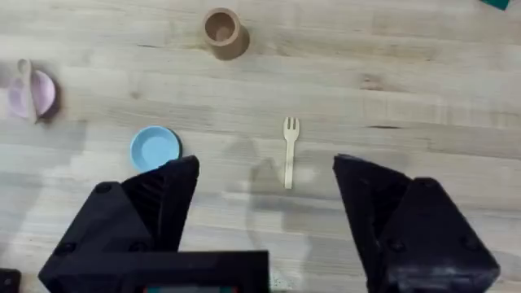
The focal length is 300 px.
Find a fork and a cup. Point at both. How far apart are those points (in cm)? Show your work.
Fork: at (290, 150), depth ~ 47.1 cm
Cup: at (223, 30), depth ~ 46.7 cm
Gap in the image plane ~ 21.5 cm
Depth gap = 47.1 - 46.7 = 0.4 cm
Straight-line distance = sqrt(gap in the image plane**2 + depth gap**2) = sqrt(21.5**2 + 0.4**2) = 21.5 cm
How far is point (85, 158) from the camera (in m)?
0.48
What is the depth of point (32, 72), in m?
0.48
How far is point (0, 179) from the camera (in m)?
0.48
